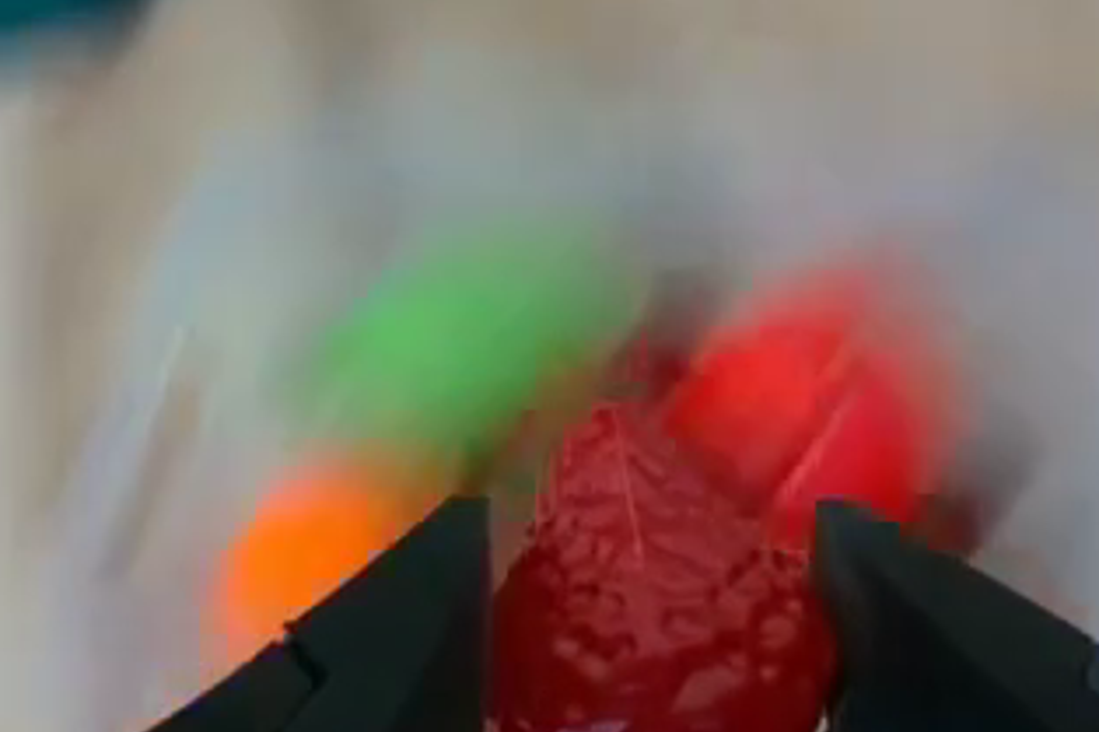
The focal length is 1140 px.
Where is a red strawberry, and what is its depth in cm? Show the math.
Pixel: (663, 656)
Edge pixels: (518, 563), (828, 693)
Apparent size = √((828 - 518)² + (693 - 563)²) = 336 px
Real size ≈ 2.8 cm
Distance = focal length · real size / apparent size = 1140 · 2.8 / 336 = 9.5 cm
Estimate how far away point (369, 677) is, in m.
0.07
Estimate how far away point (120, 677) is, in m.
0.28
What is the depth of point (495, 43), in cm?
31.5
